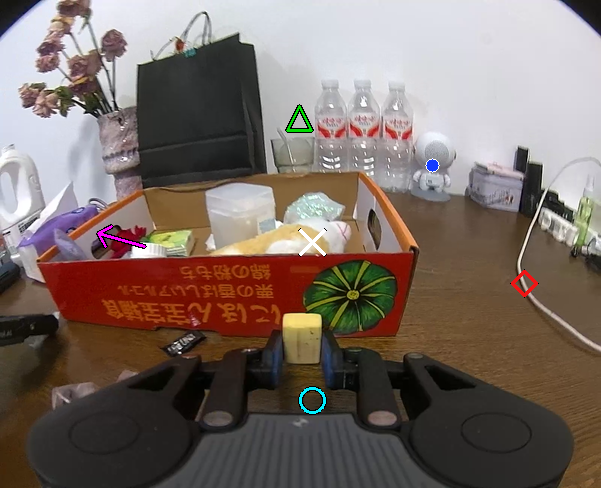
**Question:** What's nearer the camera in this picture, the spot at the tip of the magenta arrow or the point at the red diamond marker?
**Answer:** The point at the red diamond marker.

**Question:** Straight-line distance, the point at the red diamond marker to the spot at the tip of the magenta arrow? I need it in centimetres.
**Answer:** 49.4 cm.

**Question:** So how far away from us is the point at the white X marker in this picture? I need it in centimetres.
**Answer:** 18.5 cm.

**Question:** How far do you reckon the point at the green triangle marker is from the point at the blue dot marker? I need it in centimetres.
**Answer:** 28.4 cm.

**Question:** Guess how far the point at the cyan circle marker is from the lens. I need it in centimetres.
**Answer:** 15.2 cm.

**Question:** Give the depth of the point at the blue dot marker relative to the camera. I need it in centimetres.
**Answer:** 46.1 cm.

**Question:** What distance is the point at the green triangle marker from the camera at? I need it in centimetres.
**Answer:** 52.0 cm.

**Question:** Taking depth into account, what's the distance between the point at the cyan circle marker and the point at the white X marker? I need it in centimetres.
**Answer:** 10.1 cm.

